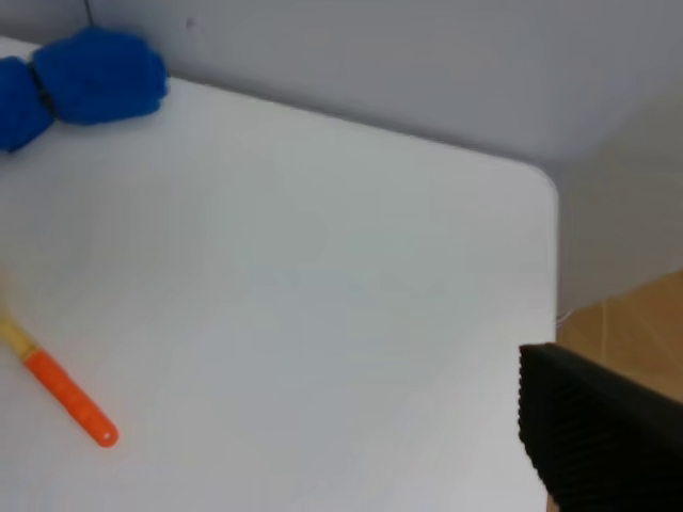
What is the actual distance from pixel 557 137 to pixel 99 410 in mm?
381

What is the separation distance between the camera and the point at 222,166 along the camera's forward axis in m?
0.461

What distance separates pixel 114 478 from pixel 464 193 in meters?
0.305

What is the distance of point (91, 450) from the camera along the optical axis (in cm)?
38.3

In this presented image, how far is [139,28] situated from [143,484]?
1.004ft

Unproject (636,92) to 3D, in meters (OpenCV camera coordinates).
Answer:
(0.200, -0.112, 0.448)

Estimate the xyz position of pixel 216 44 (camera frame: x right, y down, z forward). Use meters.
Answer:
(-0.090, -0.151, 0.465)

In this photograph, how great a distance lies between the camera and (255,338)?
42.4 centimetres

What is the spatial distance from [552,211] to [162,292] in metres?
0.292

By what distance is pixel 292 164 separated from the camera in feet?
1.547

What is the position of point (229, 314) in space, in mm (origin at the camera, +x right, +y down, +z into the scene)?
(-74, 38, 426)

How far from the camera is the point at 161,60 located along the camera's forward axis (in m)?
0.463

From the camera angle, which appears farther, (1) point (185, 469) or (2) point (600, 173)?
(2) point (600, 173)

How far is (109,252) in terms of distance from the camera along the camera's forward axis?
0.425m

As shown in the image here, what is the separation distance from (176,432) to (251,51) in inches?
10.42

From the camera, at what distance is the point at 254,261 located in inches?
17.36

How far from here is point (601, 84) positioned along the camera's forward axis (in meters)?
0.448

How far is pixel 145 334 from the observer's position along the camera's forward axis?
16.19 inches

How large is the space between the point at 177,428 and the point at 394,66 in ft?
0.926
